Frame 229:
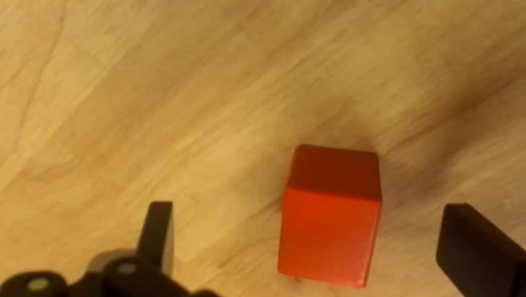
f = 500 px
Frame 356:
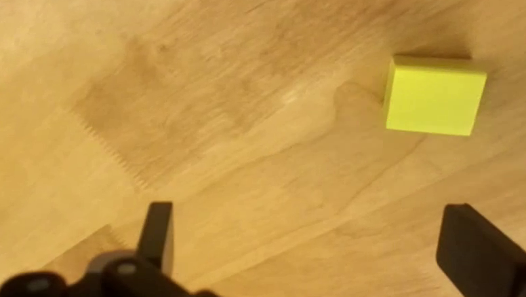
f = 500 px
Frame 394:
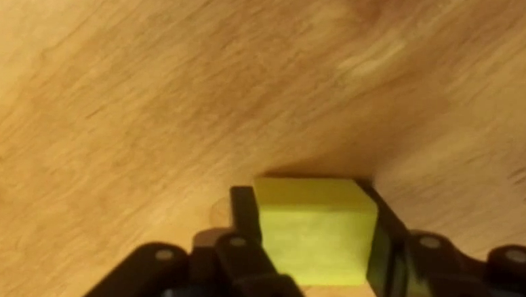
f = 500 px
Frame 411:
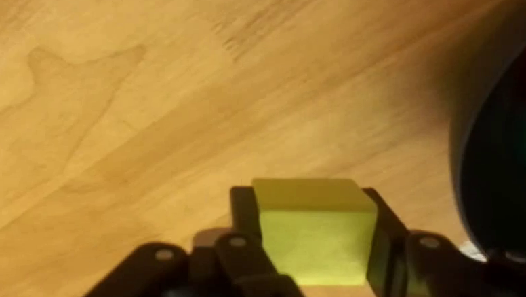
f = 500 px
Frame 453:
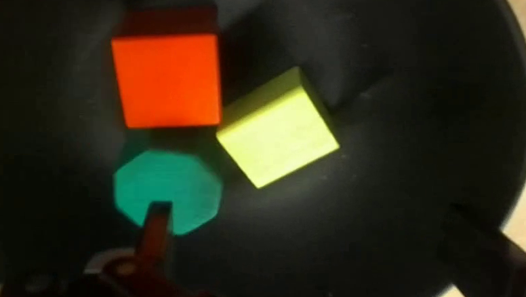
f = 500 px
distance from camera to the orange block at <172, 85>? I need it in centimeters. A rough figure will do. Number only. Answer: 16
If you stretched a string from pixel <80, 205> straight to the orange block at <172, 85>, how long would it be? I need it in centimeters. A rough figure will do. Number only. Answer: 9
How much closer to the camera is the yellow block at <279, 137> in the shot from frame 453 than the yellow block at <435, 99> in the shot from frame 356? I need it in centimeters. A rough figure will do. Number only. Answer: 4
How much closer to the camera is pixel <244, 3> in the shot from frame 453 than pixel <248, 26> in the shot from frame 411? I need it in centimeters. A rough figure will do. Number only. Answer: 8
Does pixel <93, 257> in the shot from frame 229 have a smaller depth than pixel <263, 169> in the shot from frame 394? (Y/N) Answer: N
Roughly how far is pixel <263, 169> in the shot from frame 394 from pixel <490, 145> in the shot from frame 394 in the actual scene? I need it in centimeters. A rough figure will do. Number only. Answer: 7
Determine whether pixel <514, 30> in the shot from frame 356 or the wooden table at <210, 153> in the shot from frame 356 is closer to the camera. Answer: pixel <514, 30> in the shot from frame 356
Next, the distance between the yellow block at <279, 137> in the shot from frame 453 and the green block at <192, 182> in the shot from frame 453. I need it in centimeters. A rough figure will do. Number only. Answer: 3
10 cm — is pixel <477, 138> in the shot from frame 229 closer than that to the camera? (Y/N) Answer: N
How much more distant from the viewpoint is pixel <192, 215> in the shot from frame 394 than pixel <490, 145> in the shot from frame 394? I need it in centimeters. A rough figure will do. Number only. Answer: 3
